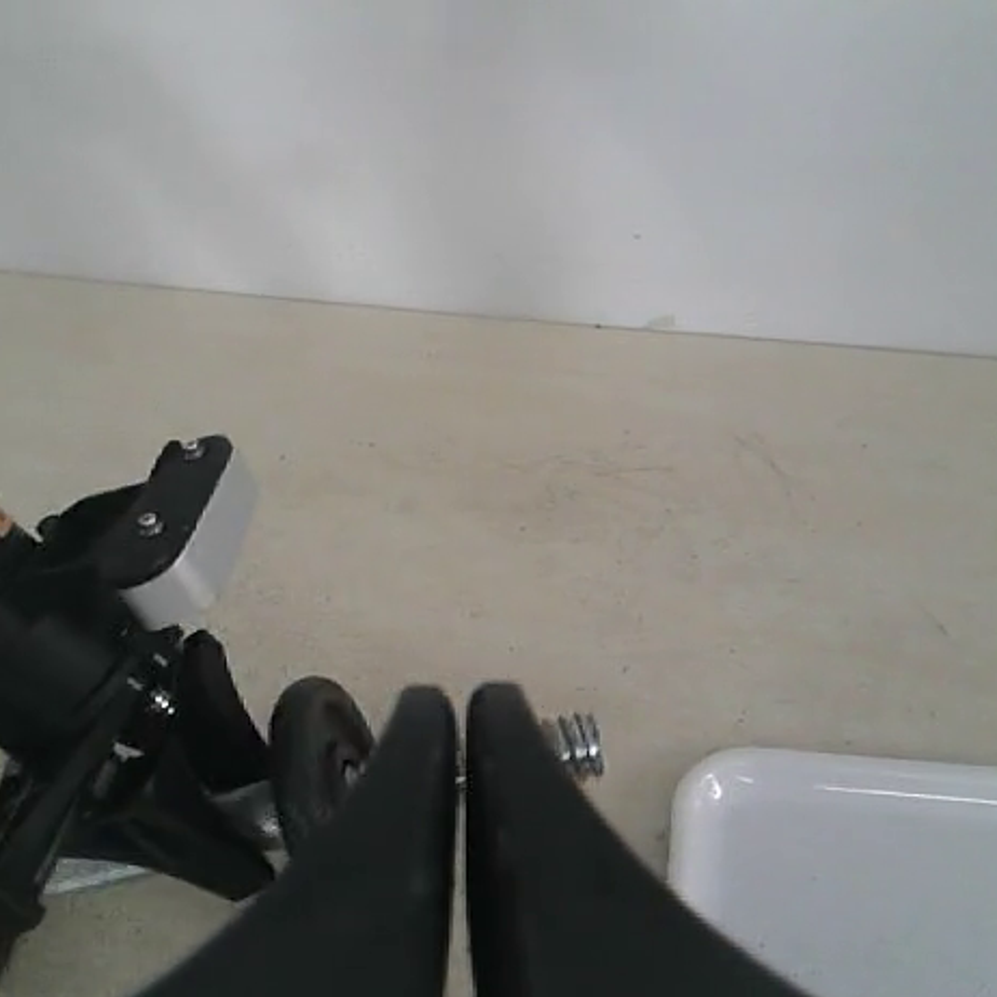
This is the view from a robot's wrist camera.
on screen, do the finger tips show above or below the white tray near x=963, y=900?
above
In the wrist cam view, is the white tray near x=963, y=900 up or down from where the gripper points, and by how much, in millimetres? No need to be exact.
down: 201 mm
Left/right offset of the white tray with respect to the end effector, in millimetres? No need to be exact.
right: 176 mm
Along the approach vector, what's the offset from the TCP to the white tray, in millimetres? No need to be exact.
196 mm
